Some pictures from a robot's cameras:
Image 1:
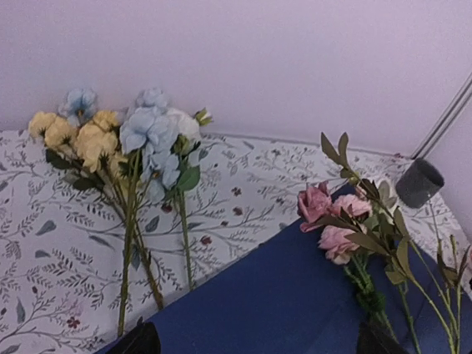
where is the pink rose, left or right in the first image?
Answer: right
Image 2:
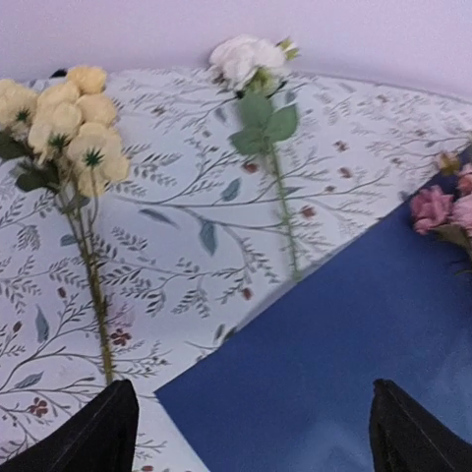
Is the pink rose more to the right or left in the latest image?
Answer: right
